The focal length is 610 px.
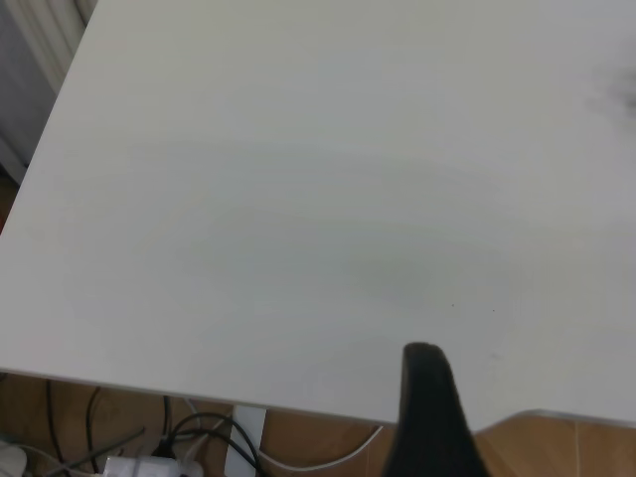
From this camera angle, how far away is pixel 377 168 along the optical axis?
55.2 cm

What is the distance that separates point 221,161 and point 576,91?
0.34 metres

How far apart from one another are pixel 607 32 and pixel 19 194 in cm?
58.5

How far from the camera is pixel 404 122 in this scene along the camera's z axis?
22.58 inches

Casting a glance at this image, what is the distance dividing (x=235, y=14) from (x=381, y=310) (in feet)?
1.18

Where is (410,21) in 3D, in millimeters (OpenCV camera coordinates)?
(88, -231, 630)

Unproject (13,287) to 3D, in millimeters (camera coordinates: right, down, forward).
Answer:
(-258, 35, 509)

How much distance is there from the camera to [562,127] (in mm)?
565

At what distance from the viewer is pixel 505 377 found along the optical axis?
462 millimetres

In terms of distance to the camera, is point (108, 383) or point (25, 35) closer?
point (108, 383)

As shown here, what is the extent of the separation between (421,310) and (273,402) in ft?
0.45

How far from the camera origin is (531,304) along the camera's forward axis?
0.49 meters

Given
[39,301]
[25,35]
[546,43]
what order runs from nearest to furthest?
1. [39,301]
2. [546,43]
3. [25,35]

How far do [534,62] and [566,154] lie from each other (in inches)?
4.34

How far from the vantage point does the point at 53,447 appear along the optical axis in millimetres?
1582

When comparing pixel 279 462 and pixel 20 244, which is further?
pixel 279 462

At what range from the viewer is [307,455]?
150.2 centimetres

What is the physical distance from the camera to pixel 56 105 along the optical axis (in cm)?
59.5

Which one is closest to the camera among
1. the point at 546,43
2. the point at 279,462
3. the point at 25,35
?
the point at 546,43

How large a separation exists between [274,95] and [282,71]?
3.2 cm

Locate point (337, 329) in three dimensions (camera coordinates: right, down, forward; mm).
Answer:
(10, 67, 484)

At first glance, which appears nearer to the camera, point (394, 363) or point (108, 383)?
point (394, 363)

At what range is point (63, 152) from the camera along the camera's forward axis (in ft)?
1.87
